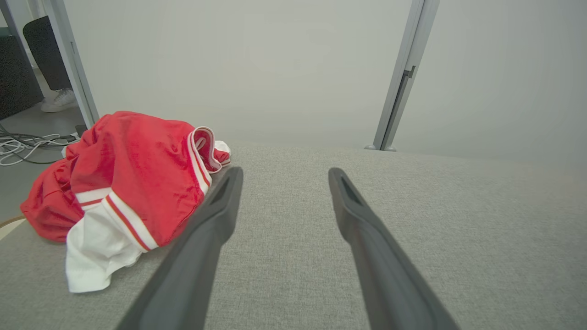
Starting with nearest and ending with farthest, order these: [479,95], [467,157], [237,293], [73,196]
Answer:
[237,293]
[73,196]
[479,95]
[467,157]

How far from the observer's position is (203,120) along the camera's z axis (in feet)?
2.519

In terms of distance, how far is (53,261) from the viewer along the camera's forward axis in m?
0.216

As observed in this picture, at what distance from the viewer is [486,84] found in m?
0.646

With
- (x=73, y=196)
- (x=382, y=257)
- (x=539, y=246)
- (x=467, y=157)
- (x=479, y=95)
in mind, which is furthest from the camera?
(x=467, y=157)

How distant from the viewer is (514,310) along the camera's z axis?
194 millimetres

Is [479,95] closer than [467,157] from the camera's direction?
Yes

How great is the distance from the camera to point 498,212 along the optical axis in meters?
0.307

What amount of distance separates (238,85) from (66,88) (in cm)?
158.1

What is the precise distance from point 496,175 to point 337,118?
432mm

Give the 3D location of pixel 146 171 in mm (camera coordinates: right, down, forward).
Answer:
(-147, 12, 225)

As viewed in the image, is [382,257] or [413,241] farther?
[413,241]

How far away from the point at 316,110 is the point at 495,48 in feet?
1.725

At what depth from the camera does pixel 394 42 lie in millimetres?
613

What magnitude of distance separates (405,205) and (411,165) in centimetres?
13.1

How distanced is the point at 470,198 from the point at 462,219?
0.063 m

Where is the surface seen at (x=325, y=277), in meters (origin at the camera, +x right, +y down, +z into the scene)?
(0.032, 0.113, 0.215)

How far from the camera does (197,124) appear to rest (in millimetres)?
776

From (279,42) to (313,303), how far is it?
632 millimetres

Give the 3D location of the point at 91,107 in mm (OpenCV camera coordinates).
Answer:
(-706, -185, 771)

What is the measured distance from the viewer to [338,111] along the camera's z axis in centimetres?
71.7

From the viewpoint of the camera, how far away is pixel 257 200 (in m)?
0.300

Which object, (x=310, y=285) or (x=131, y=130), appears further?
(x=131, y=130)
